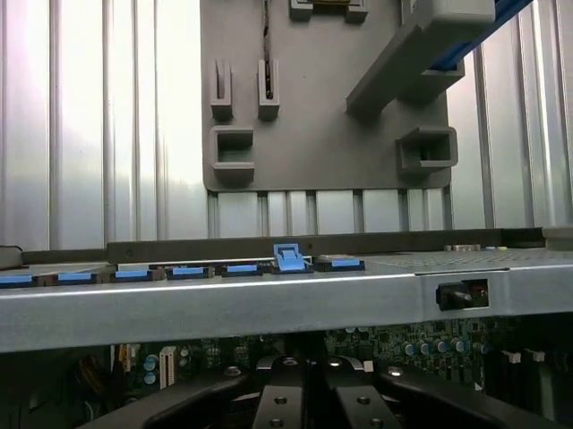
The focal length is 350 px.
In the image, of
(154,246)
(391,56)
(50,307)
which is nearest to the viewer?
(50,307)

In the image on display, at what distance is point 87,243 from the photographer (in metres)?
0.271

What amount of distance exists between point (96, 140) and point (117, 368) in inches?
6.87

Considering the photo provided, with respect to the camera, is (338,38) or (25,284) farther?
(338,38)

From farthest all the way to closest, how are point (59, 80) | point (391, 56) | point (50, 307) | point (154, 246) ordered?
point (59, 80), point (154, 246), point (391, 56), point (50, 307)

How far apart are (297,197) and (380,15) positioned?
0.176m

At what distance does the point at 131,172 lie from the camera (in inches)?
11.01

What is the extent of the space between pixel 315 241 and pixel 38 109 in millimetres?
242

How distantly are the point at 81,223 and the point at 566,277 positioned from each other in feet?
0.983

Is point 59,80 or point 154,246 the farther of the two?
point 59,80

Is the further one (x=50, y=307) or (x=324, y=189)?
(x=324, y=189)

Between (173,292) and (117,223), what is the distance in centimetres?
19.0

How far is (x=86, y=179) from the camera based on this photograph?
0.275 meters

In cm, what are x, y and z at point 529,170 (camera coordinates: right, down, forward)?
(22.3, -4.4, 31.8)

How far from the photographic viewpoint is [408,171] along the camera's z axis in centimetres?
28.5

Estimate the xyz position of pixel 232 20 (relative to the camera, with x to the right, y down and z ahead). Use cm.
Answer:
(-4.4, -16.5, 29.0)

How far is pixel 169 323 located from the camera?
4.38 inches

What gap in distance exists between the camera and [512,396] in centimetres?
27.8

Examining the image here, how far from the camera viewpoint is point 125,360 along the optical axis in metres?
0.225

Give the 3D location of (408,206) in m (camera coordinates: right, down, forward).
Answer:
(0.106, -0.010, 0.303)

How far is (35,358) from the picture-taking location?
16.0 cm

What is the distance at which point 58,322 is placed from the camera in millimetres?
108

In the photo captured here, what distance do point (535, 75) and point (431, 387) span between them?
0.355m
